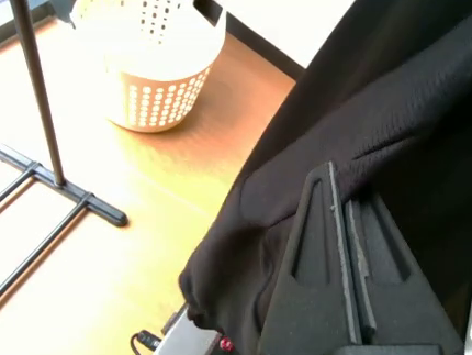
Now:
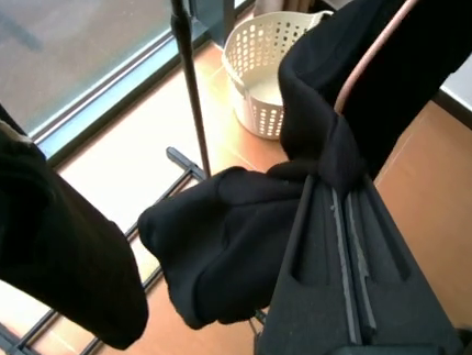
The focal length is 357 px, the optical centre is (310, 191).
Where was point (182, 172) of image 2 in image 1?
[19, 172]
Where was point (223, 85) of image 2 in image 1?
[76, 68]
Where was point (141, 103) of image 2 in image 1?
out of view
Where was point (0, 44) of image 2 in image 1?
out of view
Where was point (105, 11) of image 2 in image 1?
out of view
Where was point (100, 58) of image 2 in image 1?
out of view
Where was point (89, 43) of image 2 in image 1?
out of view
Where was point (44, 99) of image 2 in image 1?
out of view
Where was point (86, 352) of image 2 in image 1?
out of view
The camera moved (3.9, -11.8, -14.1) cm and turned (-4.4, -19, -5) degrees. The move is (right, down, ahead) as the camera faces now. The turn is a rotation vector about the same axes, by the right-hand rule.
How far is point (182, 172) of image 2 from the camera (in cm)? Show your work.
Match in image 1: (19, 172)
Lens distortion: small
Without the rotation = (19, 172) rotated by (4.4, 19, 5) degrees = (180, 133)
Disparity in y = 133 - 172 = -39 px
Pixels from centre = 133 - 191 = -58 px
Depth = (focal length · move down - pixels from centre · move ahead) / disparity = (357 · (-11.8) - (-58) · (-14.1)) / (-39) = (-4212.6 - 817.8) / (-39) = -5030.4 / (-39) = 129.0 cm
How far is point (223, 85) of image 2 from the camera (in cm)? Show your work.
Match in image 1: (76, 68)
Lens distortion: small
Without the rotation = (76, 68) rotated by (4.4, 19, 5) degrees = (226, 42)
Disparity in y = 42 - 85 = -43 px
Pixels from centre = 42 - 191 = -149 px
Depth = (focal length · move down - pixels from centre · move ahead) / disparity = (357 · (-11.8) - (-149) · (-14.1)) / (-43) = (-4212.6 - 2100.9) / (-43) = -6313.5 / (-43) = 146.8 cm
